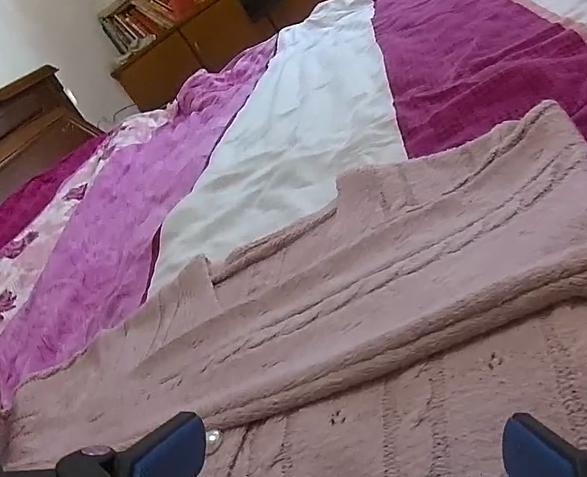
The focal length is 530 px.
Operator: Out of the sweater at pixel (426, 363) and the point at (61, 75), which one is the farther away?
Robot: the point at (61, 75)
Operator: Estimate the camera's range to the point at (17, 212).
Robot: 123.9 cm
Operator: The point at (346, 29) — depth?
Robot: 103.5 cm
